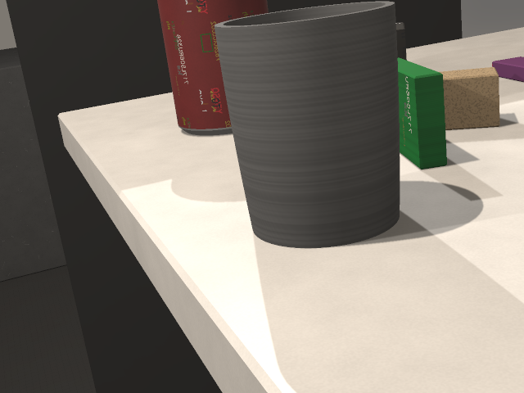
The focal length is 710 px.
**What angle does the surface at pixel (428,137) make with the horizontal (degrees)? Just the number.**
90

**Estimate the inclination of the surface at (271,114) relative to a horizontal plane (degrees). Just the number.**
88

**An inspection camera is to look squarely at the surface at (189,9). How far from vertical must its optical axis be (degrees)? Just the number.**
90

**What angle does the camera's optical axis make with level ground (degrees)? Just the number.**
18

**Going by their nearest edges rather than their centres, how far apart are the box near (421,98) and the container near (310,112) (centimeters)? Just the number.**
3.6

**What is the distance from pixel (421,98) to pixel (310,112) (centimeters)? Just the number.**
9.4

